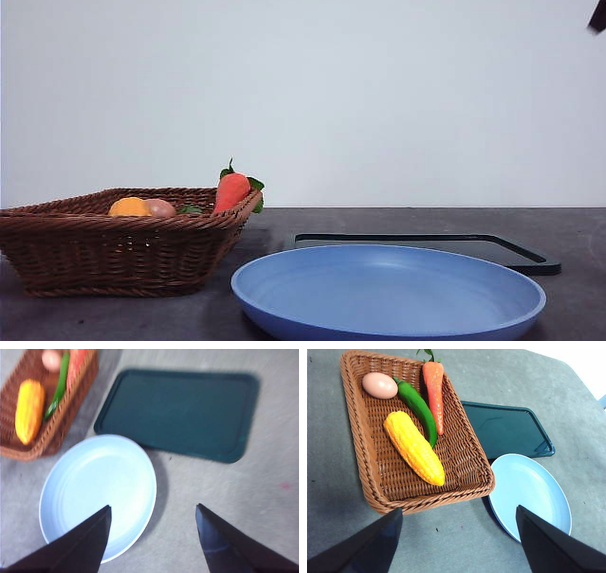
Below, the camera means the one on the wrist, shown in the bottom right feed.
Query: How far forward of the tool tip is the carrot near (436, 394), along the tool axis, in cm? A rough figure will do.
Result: 32 centimetres.
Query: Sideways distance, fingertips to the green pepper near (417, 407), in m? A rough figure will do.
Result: Left by 0.08 metres.
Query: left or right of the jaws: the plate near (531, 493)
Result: Right.
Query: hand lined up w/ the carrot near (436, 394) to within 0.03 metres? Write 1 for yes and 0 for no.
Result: 0
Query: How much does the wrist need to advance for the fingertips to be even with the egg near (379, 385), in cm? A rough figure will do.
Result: 29 centimetres.
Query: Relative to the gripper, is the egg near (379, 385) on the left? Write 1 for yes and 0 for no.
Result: 1
